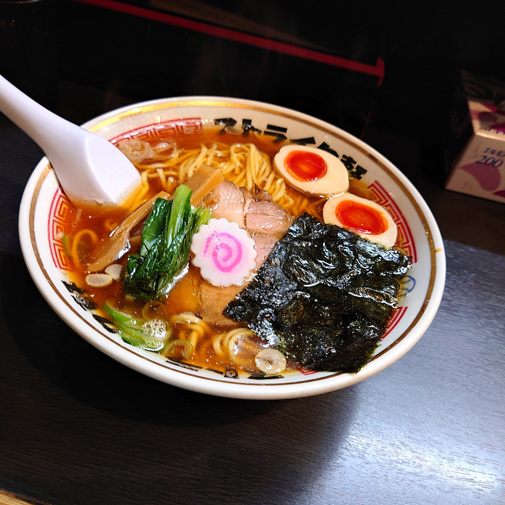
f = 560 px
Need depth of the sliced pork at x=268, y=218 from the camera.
Estimated at 12.2 inches.
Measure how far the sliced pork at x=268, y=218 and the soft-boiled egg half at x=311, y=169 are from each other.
The distance is about 1.9 inches.
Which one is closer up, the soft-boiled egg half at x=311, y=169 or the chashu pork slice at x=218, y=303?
The chashu pork slice is closer.
